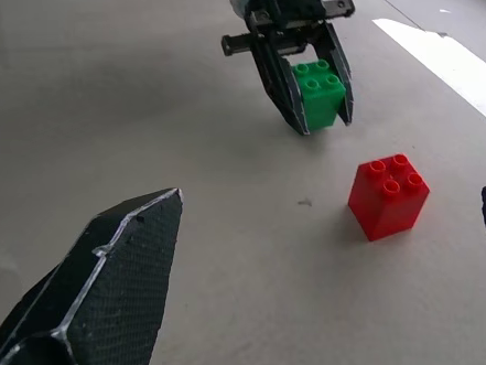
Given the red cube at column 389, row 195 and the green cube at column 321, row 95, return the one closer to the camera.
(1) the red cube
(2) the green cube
1
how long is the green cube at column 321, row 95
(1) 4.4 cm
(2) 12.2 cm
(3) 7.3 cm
1
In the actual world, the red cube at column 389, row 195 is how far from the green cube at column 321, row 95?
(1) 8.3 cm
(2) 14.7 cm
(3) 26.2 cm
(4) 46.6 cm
1
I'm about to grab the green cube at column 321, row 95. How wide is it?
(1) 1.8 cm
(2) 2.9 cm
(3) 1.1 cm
2
